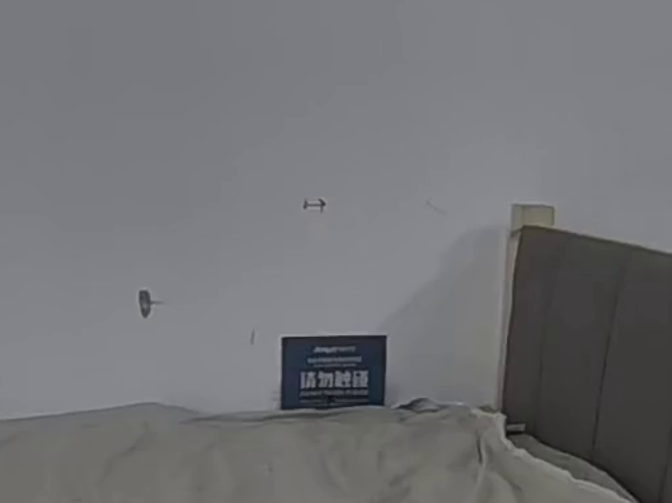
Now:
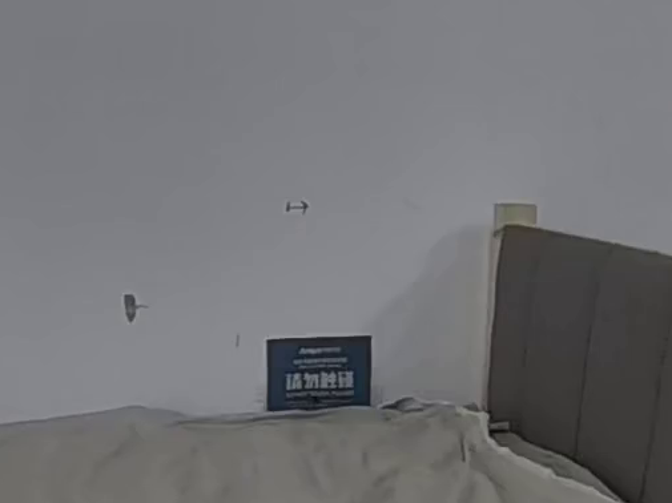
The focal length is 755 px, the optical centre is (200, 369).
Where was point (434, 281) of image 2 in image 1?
[450, 282]
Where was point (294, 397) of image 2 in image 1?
[308, 395]
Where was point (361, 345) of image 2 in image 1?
[376, 344]
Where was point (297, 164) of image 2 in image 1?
[314, 162]
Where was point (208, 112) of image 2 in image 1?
[226, 108]
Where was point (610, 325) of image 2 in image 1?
[629, 327]
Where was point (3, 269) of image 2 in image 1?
[17, 263]
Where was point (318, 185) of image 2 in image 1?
[336, 183]
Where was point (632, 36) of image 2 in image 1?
[651, 39]
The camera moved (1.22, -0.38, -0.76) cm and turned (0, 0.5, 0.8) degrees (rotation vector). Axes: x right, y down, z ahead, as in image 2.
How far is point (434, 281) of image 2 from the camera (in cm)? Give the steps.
Same point in image 1: (450, 282)
Lens distortion: too large to triangulate
Depth ~ 121.8 cm
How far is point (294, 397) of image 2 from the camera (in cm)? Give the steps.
Same point in image 1: (308, 395)
Lens distortion: small
Without the rotation = (308, 395) rotated by (0, -0.5, -0.8) degrees = (302, 394)
Disparity in x = 302 - 294 = 8 px, too small to triangulate
Depth ~ 125.5 cm
